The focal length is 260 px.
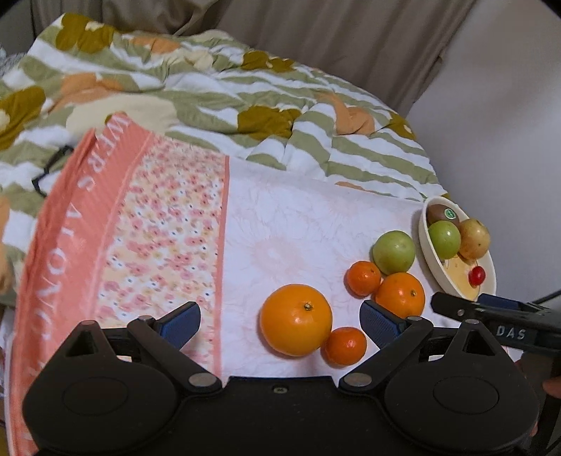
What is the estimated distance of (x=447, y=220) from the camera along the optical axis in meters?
0.346

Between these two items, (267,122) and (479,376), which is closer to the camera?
(479,376)

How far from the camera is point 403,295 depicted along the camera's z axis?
23.7 centimetres

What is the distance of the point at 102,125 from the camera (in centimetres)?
47.0

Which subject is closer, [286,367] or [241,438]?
[241,438]

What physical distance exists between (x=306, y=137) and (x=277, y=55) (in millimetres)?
846

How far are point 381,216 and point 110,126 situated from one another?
382 millimetres

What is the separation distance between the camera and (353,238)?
0.310 m

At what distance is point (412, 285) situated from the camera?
24.3 cm

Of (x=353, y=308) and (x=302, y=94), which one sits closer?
(x=353, y=308)

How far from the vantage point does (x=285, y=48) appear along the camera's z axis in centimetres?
111.5

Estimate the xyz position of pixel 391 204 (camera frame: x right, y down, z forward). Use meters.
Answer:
(0.173, -0.039, 0.385)

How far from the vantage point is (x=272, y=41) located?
1.084 meters

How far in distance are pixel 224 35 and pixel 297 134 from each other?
0.768 m

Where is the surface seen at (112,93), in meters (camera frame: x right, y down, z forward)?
(-0.454, -0.375, 0.541)

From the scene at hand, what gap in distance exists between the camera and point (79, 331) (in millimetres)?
74

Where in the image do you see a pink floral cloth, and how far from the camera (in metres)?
(139,224), 0.227 metres

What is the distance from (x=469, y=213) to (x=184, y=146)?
3.486 ft
